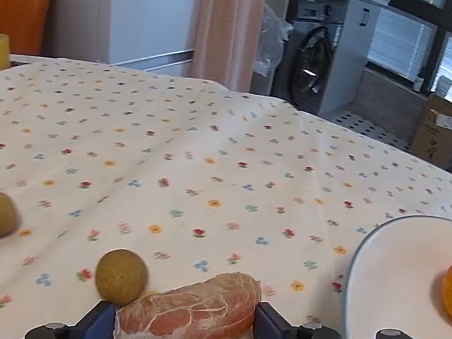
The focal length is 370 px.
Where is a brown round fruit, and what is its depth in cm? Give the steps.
Position in the image: (120, 275)
Edge pixels: (96, 265), (145, 289)
Apparent size = √((145 − 96)² + (289 − 265)²) = 55 px
Actual size ≈ 2.6 cm
Distance from the camera = focal length × actual size / apparent size = 370 × 2.6 / 55 = 17.5 cm
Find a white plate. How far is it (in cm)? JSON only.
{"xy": [395, 251], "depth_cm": 18.1}
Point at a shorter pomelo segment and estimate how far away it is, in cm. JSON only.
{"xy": [191, 314], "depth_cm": 13.2}
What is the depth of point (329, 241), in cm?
22.4
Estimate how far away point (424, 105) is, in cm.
198.5
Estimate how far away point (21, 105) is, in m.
0.312
